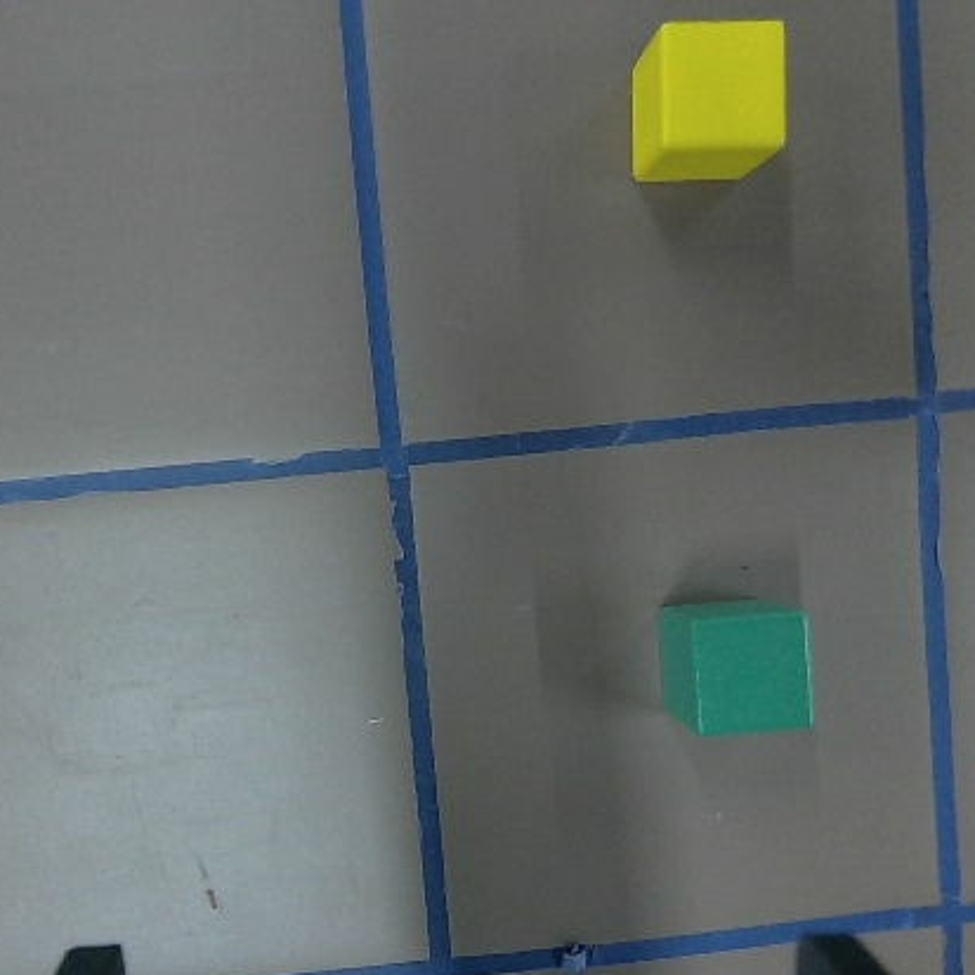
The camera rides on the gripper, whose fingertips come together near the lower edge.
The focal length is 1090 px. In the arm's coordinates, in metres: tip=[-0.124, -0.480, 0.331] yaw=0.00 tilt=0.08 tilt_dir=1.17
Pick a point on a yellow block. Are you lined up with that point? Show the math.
Yellow block: pixel (709, 81)
Going straight down, the gripper lands at: (377, 672)
Gap right in the image ≈ 0.133 m
Gap up in the image ≈ 0.236 m
Image right, in the arm's axes = (cos(yaw), sin(yaw)) = (cos(0.00), sin(0.00)) = (1.000, 0.000)
Image up, in the arm's axes = (-sin(yaw), cos(yaw)) = (0.000, 1.000)
Move = gap right × image right + gap up × image up = 0.133 × (1.000, 0.000) + 0.236 × (0.000, 1.000) = (0.133, 0.236) m
Target = tip + move = (-0.124, -0.480) + (0.133, 0.236) = (0.009, -0.244) m
Length of the move = √(0.133² + 0.236²) = 0.271 m
Lined up (within 0.02 m)? 0.271 ≥ 0.02, so no
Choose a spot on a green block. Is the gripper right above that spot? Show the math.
Green block: pixel (735, 659)
Going straight down, the gripper lands at: (377, 672)
Gap right in the image ≈ 0.145 m
Gap up in the image ≈ 0.007 m
Image right, in the arm's axes = (cos(yaw), sin(yaw)) = (cos(0.00), sin(0.00)) = (1.000, 0.000)
Image up, in the arm's axes = (-sin(yaw), cos(yaw)) = (0.000, 1.000)
Move = gap right × image right + gap up × image up = 0.145 × (1.000, 0.000) + 0.007 × (0.000, 1.000) = (0.145, 0.007) m
Target = tip + move = (-0.124, -0.480) + (0.145, 0.007) = (0.021, -0.473) m
Length of the move = √(0.145² + 0.007²) = 0.145 m
Lined up (within 0.02 m)? 0.145 ≥ 0.02, so no
